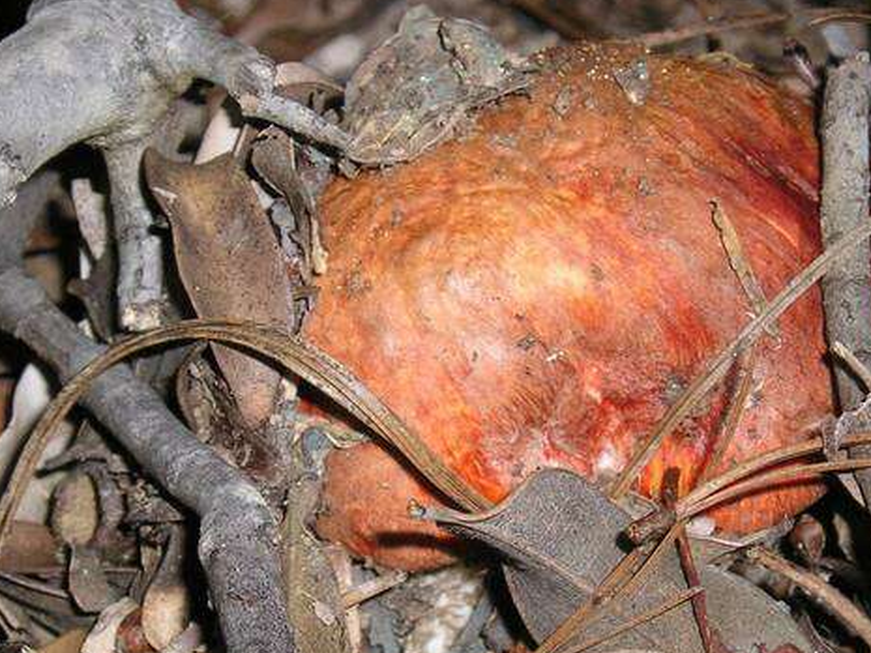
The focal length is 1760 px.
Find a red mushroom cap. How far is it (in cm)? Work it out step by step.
Pixel: (574, 289)
Opposite edges: (326, 476), (813, 139)
Apparent span = √((813 - 326)² + (476 - 139)²) = 592 px
Physical span ≈ 10.0 cm
Depth = focal length × physical span / apparent span = 1760 × 10.0 / 592 = 29.7 cm
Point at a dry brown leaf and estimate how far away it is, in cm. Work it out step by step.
Pixel: (227, 262)
Opposite edges: (195, 165), (272, 412)
Apparent span = √((272 - 195)² + (412 - 165)²) = 259 px
Physical span ≈ 4.4 cm
Depth = focal length × physical span / apparent span = 1760 × 4.4 / 259 = 29.9 cm
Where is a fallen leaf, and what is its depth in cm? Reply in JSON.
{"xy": [323, 644], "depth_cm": 29.0}
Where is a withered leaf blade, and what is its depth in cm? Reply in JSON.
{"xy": [585, 551], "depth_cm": 28.1}
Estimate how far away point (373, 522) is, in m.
0.299
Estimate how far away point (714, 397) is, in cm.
29.8
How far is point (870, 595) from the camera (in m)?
0.304
